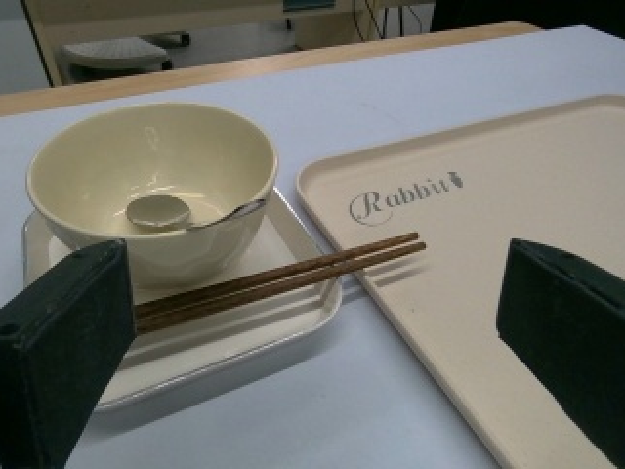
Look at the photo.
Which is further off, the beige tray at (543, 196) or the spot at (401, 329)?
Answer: The beige tray at (543, 196).
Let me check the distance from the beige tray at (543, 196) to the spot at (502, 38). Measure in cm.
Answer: 36.4 centimetres.
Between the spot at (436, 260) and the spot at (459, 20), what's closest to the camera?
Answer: The spot at (436, 260).
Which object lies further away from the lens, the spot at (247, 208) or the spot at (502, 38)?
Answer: The spot at (502, 38).
